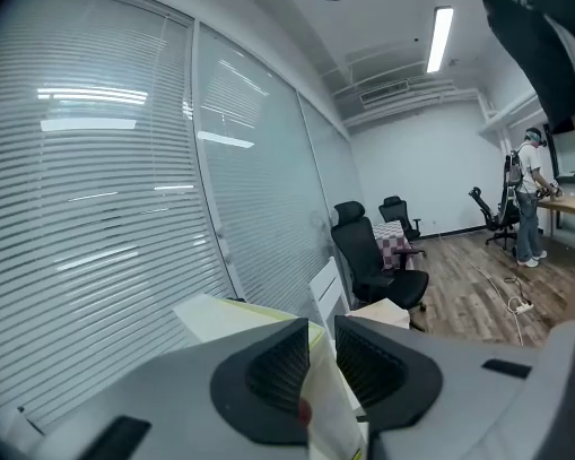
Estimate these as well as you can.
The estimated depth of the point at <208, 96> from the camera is 63.4cm.
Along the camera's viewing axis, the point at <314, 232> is 120.1cm out.
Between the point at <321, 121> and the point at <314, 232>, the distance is 148.5cm.
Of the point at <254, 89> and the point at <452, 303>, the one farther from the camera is the point at <452, 303>.
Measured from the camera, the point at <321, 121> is 182.5cm away.
